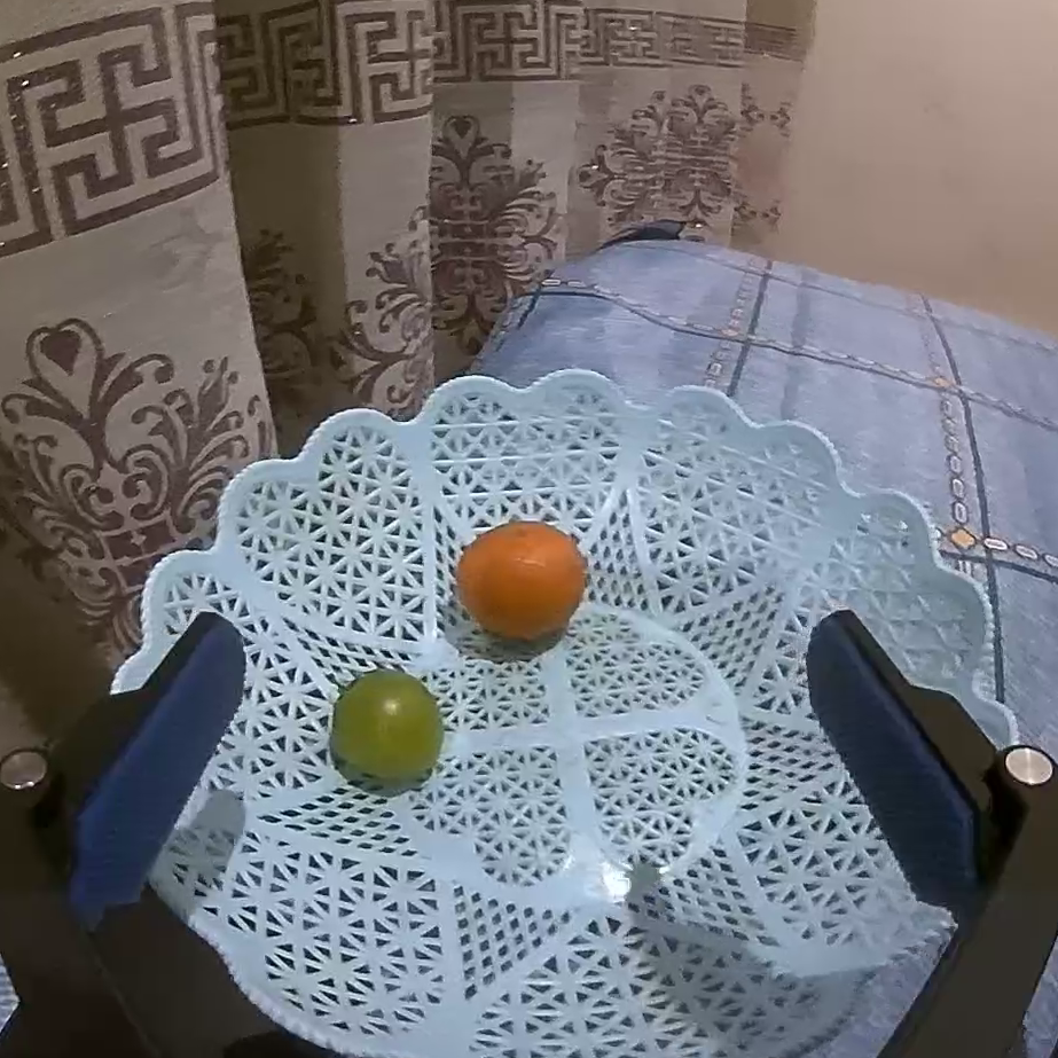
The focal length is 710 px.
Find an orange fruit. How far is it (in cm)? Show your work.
Pixel: (524, 570)
Edges: (468, 547), (574, 610)
Size in the image = sqrt((574 - 468)^2 + (610 - 547)^2) = 123 px
Real size ≈ 3.7 cm
Depth = focal length * real size / size in the image = 710 * 3.7 / 123 = 21.4 cm
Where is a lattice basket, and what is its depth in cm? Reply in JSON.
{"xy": [639, 879], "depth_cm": 15.1}
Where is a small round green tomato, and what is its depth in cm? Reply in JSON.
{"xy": [384, 730], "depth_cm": 16.6}
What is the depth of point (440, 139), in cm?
38.5
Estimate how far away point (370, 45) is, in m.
0.218
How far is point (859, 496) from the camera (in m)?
0.201
